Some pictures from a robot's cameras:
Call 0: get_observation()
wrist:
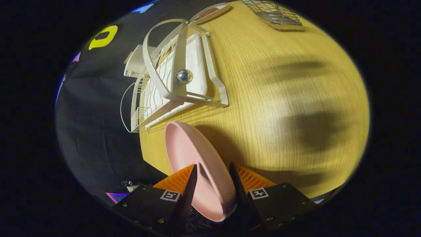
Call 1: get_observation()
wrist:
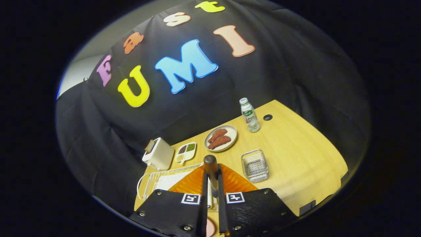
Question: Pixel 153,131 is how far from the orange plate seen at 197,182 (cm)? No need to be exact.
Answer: 80 cm.

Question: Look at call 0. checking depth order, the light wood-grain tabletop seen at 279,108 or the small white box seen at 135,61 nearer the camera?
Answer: The light wood-grain tabletop.

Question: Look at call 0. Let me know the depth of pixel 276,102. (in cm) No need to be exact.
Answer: 11 cm.

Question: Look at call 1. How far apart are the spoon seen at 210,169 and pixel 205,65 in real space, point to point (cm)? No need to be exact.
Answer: 64 cm.

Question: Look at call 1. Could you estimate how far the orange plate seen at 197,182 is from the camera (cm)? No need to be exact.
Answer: 10 cm.

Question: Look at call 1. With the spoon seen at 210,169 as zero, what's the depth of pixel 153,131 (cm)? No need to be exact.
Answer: 64 cm.

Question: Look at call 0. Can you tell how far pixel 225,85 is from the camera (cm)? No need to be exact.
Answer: 16 cm.

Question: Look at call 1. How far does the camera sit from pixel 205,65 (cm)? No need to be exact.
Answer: 56 cm.

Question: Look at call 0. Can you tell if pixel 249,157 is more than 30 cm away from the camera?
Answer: No.

